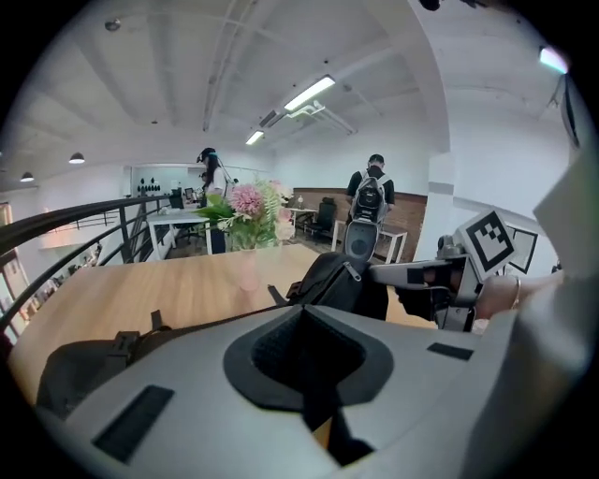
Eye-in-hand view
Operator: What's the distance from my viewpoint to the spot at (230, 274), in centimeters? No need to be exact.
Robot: 46 centimeters
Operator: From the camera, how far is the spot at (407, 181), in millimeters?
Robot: 2081 millimeters
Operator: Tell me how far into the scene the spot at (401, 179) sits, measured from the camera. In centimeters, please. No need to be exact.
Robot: 215 centimeters
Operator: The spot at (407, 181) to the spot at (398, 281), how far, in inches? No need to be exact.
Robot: 113 inches
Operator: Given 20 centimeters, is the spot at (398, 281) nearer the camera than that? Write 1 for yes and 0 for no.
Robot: 1
